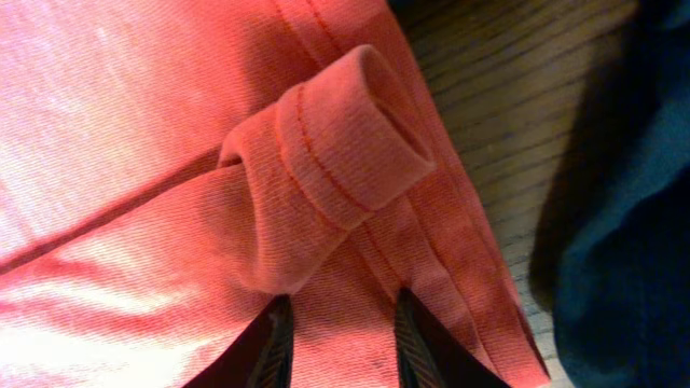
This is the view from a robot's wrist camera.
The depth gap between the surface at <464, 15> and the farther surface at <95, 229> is 2.3cm.
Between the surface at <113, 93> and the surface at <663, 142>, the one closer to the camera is the surface at <663, 142>.
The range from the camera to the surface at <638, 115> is 7.7cm.
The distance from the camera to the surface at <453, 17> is 7.9cm.
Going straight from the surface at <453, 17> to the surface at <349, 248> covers 6.1cm.
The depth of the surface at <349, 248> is 9.4cm.
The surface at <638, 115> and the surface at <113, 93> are 12.8cm apart.
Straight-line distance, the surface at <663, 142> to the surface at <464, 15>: 4.8cm.
